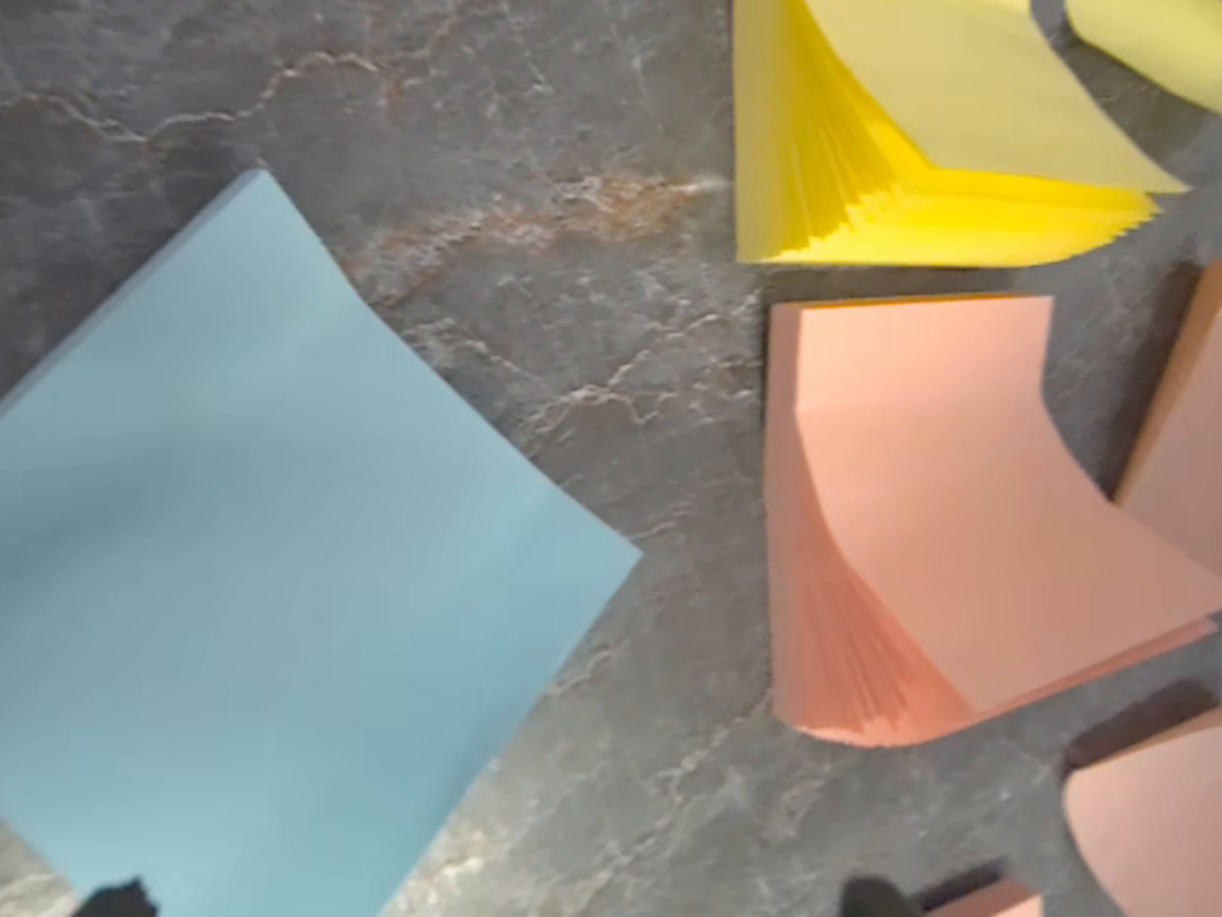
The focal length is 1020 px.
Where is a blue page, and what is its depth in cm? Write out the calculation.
Position in the image: (220, 606)
Edges: (11, 394), (455, 804)
Span in pixels = sqrt((455 - 11)^2 + (804 - 394)^2) = 604 px
True span: about 8.1 cm
Distance from the camera = focal length * true span / span in pixels = 1020 * 8.1 / 604 = 13.7 cm
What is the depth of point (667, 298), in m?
0.19
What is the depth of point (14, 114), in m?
0.13
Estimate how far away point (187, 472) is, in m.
0.13
